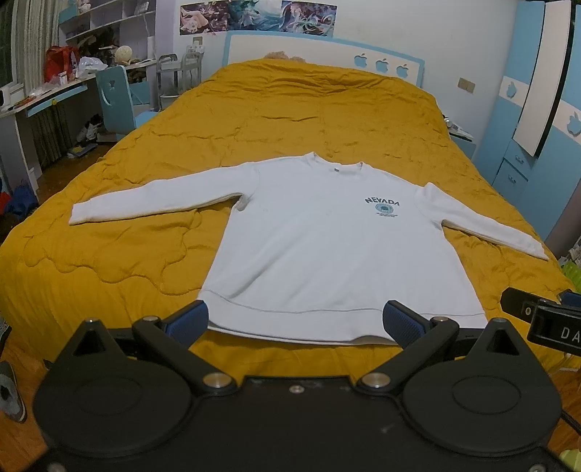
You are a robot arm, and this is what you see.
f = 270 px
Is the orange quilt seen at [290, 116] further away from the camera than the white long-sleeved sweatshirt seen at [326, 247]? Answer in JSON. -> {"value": true}
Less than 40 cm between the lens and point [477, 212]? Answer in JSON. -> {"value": false}
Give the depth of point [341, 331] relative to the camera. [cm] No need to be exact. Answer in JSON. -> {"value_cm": 35}
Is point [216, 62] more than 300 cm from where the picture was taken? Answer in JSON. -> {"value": false}
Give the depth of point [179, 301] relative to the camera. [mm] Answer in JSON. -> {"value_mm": 357}
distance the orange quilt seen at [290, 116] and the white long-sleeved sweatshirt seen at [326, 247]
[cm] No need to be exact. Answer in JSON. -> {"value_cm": 84}
